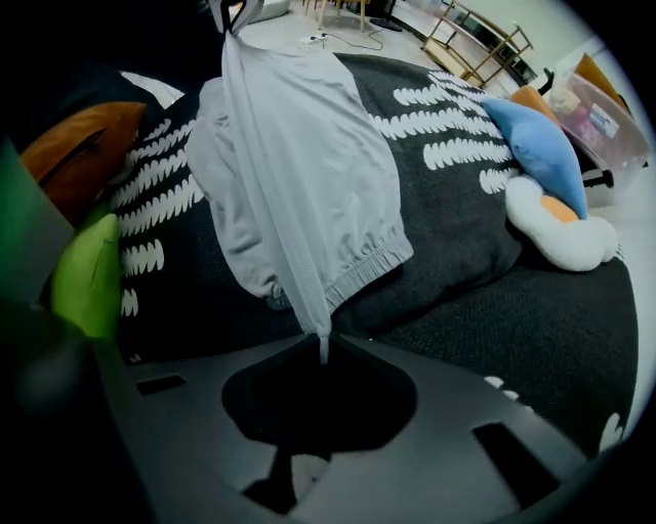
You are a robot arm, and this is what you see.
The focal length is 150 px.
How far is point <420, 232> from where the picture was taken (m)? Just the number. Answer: 0.186
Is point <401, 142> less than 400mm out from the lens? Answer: Yes
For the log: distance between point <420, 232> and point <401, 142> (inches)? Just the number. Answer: 5.5
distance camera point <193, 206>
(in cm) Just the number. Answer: 14.9
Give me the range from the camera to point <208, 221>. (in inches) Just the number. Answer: 5.9
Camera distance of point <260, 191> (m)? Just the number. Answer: 0.123
